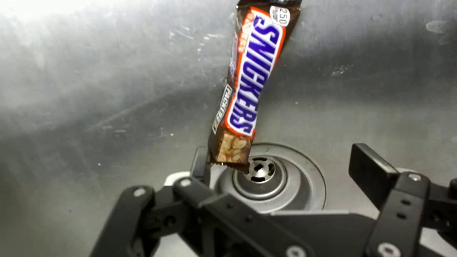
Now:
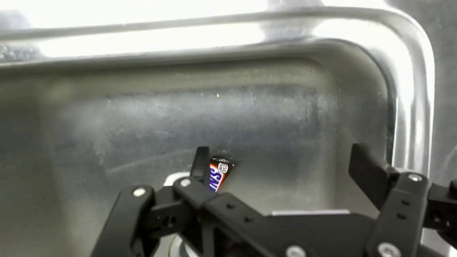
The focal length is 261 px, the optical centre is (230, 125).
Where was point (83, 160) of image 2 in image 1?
[6, 62]
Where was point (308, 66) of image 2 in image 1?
out of view
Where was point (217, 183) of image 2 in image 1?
[268, 59]
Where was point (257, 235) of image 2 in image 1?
on the gripper
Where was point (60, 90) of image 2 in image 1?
out of view
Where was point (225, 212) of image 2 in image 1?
on the gripper
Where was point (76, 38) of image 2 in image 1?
out of view
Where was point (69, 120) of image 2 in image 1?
out of view
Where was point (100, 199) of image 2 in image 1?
[61, 133]
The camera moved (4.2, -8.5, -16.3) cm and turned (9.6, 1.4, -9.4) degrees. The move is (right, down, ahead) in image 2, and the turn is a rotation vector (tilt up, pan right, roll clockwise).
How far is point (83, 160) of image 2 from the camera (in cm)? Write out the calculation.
Same point in image 1: (6, 62)
Lens distortion: small
With the camera's turn undone = (6, 62) rotated by (-9.6, -1.4, 9.4) degrees = (13, 71)
Shift in y = 71 - 160 = -89 px
Pixels from centre = 71 - 125 = -54 px
Depth = (focal length · move down - pixels from centre · move ahead) / shift = (261 · (-8.5) - (-54) · (-16.3)) / (-89) = (-2218.5 - 880.2) / (-89) = -3098.7 / (-89) = 34.8 cm
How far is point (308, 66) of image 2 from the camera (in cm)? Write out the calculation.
Same point in image 1: out of view, so can't triangulate
Depth ≈ 29.7 cm
